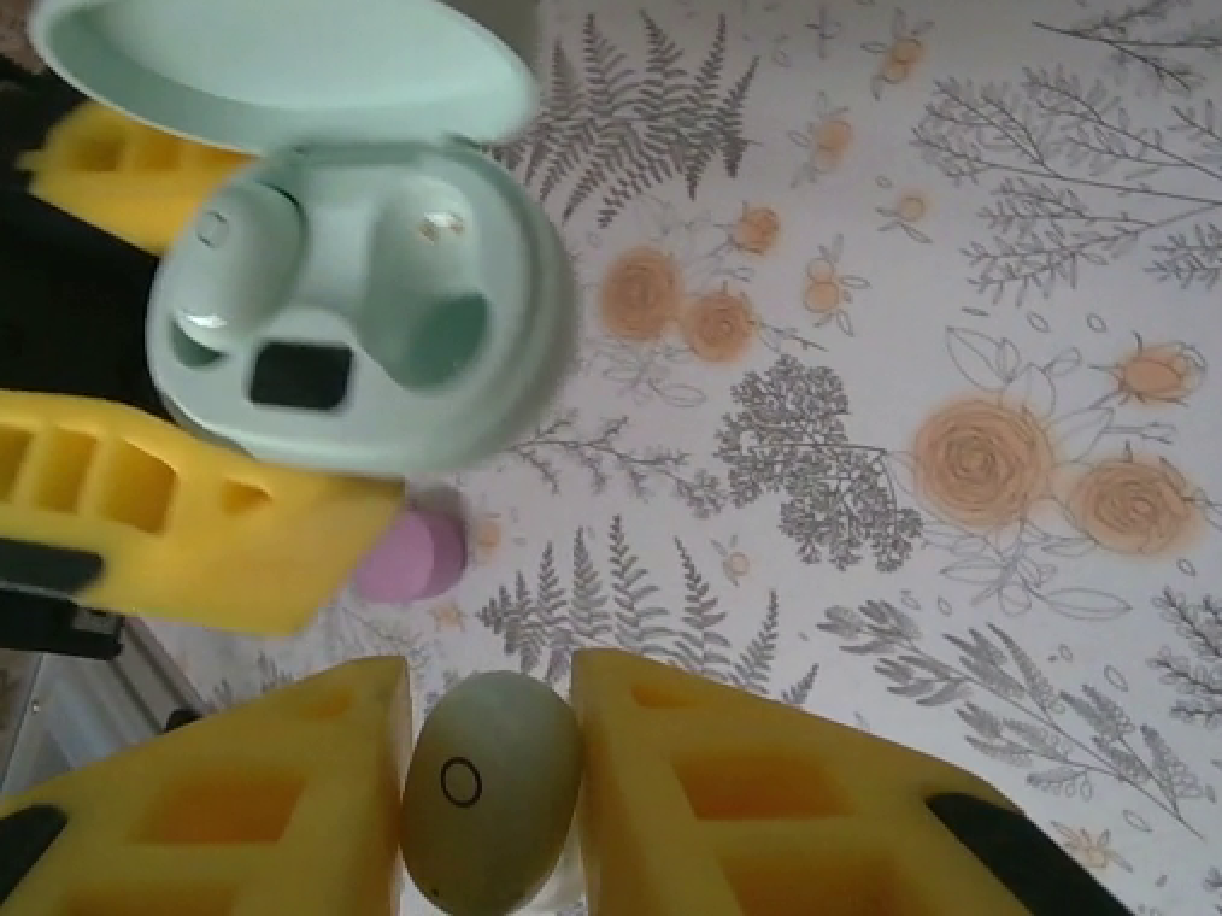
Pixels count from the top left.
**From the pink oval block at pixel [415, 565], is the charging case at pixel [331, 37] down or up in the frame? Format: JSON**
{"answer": "up"}

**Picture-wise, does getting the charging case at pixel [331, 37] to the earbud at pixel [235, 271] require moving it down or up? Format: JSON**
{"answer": "down"}

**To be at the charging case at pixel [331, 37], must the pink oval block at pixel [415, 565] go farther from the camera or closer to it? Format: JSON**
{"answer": "closer"}

